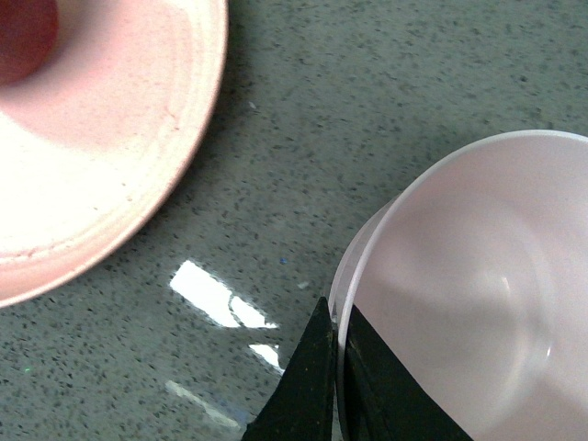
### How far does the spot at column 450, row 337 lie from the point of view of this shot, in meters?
0.143 meters

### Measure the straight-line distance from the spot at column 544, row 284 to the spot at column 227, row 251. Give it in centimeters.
12.8 centimeters

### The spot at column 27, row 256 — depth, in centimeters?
15.2 centimeters

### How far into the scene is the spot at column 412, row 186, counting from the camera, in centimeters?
8.7 centimeters

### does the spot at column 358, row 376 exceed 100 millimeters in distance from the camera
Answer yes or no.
No

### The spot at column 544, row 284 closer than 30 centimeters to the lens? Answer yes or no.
Yes

